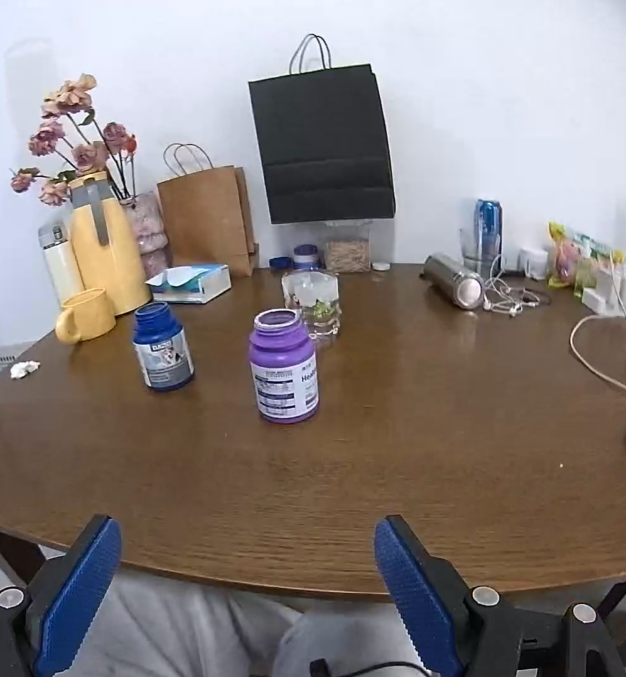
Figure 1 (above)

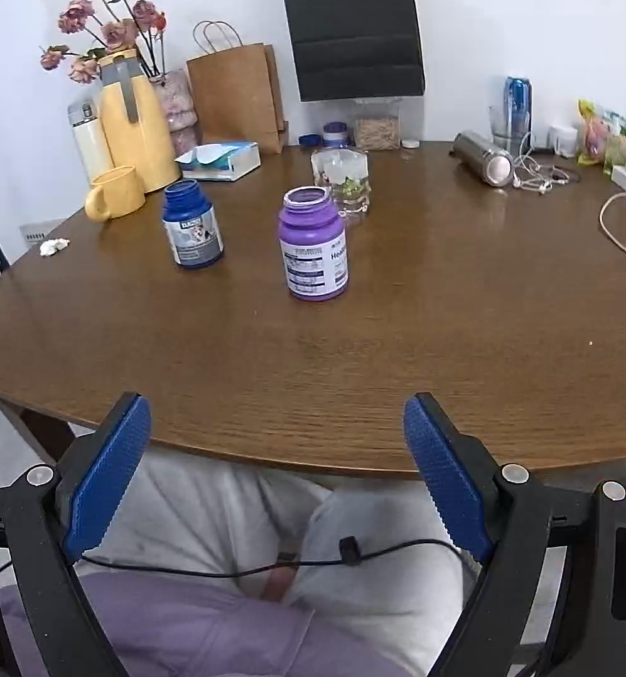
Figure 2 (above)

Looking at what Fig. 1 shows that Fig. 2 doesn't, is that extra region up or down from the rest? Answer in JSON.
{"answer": "up"}
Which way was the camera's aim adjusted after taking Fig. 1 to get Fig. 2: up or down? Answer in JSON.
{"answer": "down"}
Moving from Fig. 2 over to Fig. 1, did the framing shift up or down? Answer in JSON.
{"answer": "up"}
